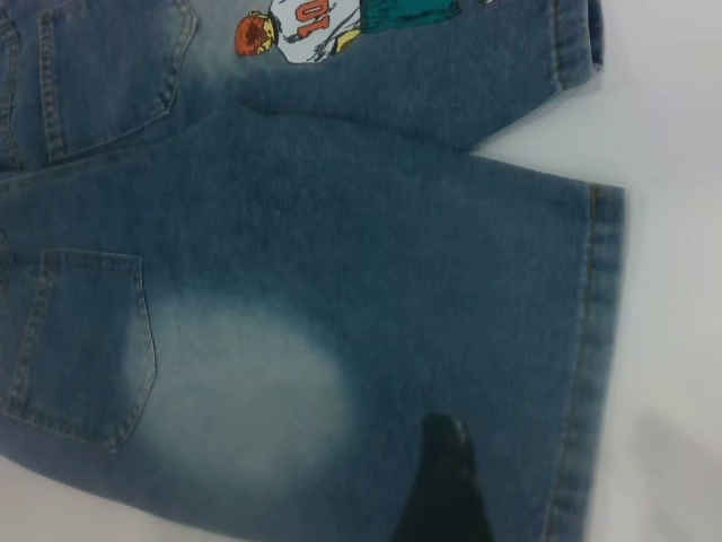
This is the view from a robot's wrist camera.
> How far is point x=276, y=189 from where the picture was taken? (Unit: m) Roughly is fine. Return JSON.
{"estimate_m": 0.38}
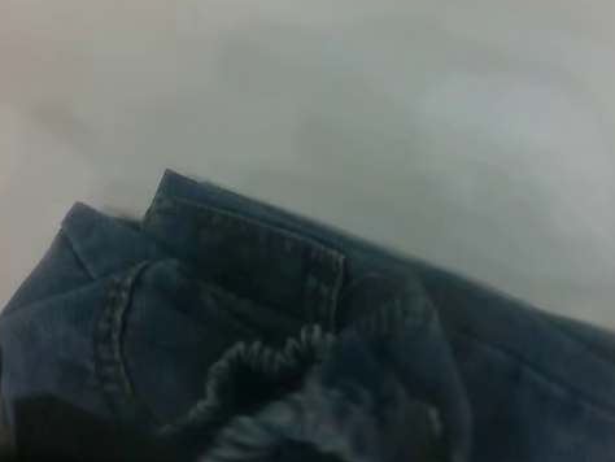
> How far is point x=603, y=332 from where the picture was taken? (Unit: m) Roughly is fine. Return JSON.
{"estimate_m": 0.28}
